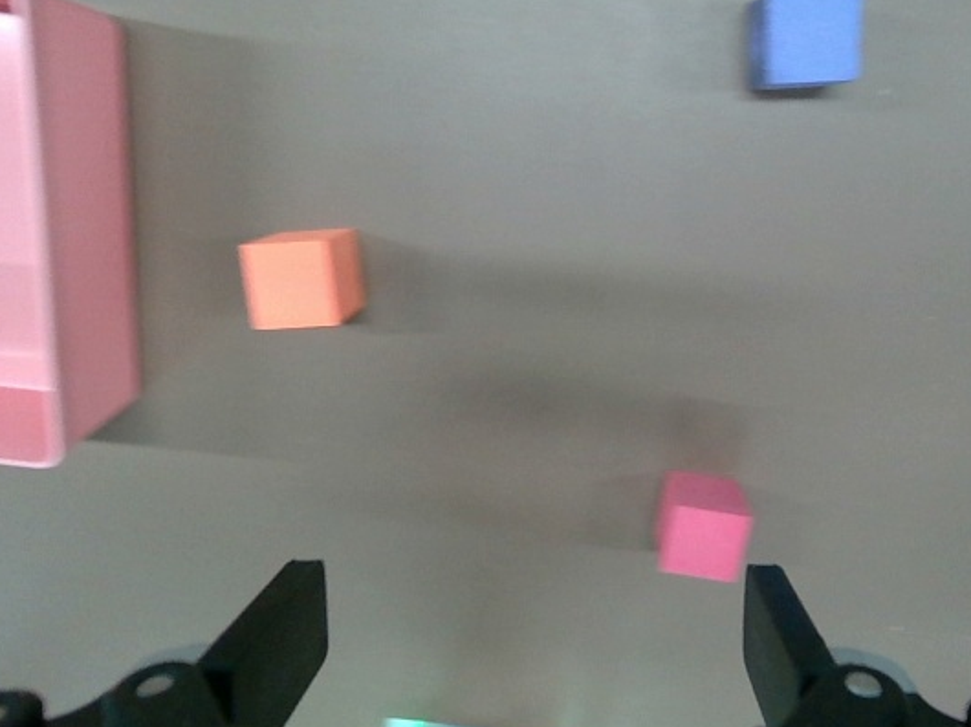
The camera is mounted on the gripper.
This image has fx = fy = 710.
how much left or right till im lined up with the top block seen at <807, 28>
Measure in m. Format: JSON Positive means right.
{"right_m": 0.152}
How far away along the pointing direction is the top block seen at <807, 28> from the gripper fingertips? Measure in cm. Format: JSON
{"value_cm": 30.6}
